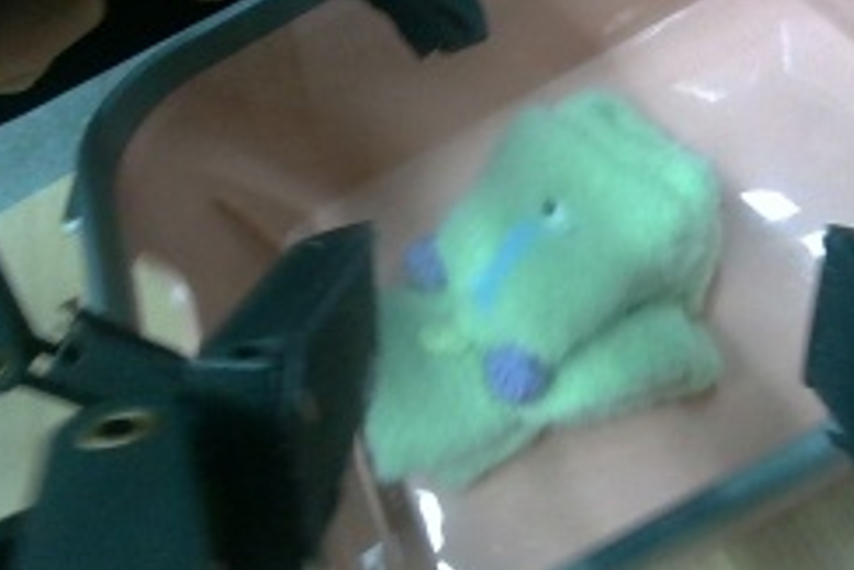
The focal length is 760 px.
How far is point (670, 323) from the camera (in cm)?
19.7
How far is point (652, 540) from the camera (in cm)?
12.2
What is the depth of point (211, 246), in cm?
24.6
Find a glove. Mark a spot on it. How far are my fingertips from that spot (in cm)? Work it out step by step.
Where the fingertips would meet: at (580, 292), depth ≈ 11.2 cm
Glove: at (568, 285), depth ≈ 19.3 cm
Ahead = object depth - fingertip depth = 19.3 - 11.2 = 8.1 cm
Right of the fingertips ≈ 0.3 cm
Down from the fingertips ≈ 0.3 cm
Distance = √(ahead² + right² + down²) = √(8.1² + 0.3² + 0.3²) = 8.1 cm
